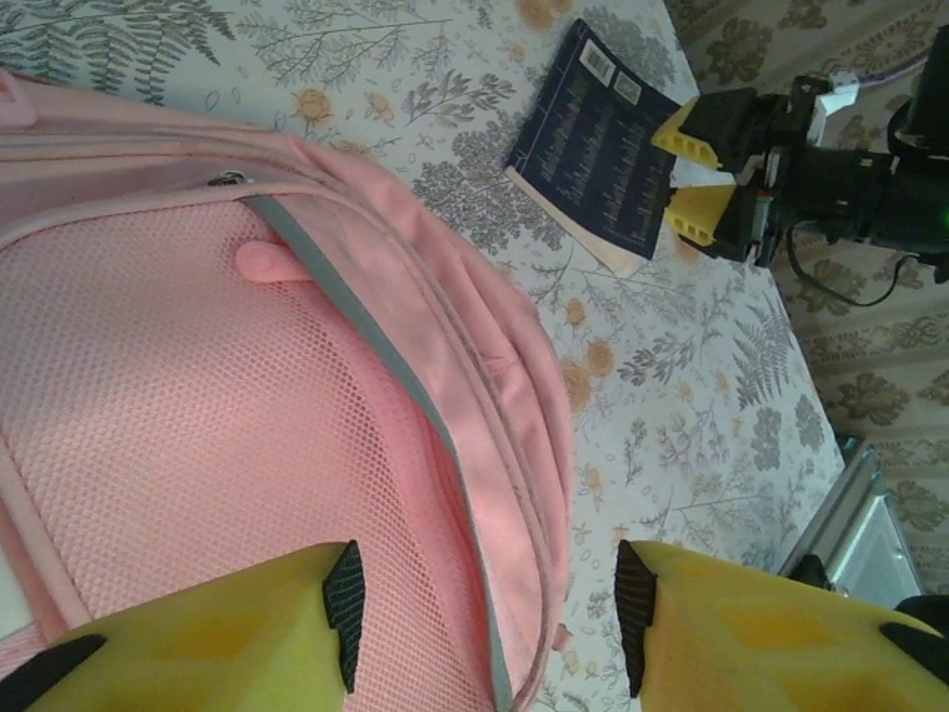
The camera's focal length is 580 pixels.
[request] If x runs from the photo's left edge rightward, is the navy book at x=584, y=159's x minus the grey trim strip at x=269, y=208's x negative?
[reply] no
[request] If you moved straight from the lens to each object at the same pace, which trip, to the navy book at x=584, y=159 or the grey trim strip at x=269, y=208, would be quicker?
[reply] the grey trim strip
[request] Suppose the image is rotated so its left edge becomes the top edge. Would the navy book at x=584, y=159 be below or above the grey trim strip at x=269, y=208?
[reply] below
